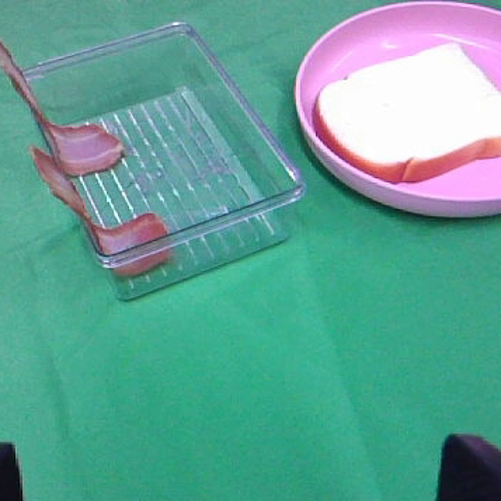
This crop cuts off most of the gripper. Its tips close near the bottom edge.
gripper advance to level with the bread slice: 0.384 meters
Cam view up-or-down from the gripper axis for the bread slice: up
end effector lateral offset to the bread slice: 0.132 meters right
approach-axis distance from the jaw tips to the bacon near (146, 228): 0.340 meters
